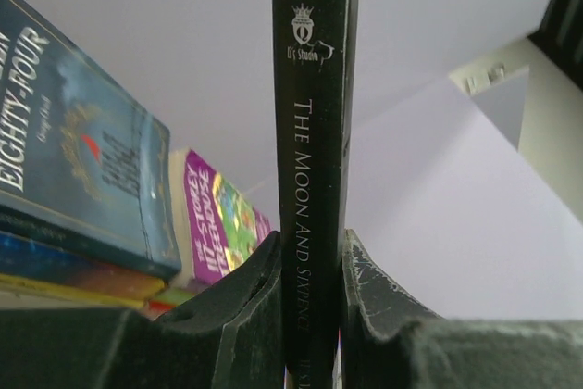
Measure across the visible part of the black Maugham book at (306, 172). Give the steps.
Actual span ~ 1.5 cm
Edges: (279, 171), (346, 174)
Span in the image = sqrt((346 - 279)**2 + (174 - 171)**2) = 67 px
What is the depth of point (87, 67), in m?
0.298
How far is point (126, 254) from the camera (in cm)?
26.0
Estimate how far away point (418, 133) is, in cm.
101.7
